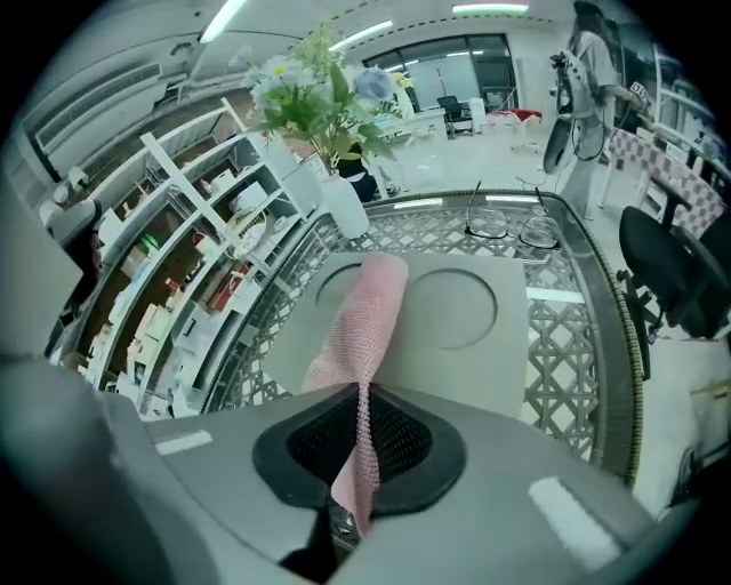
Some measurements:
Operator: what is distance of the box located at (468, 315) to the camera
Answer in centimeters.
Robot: About 12.6 cm.
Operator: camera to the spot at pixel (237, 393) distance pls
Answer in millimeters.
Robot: It's 241 mm away.
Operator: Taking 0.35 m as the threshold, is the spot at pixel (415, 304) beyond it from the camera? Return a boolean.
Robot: False
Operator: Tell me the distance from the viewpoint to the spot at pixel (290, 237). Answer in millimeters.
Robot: About 2233 mm.
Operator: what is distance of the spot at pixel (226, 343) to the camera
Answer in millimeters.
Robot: Roughly 1428 mm from the viewpoint.
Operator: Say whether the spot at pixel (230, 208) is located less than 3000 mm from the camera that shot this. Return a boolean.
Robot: True
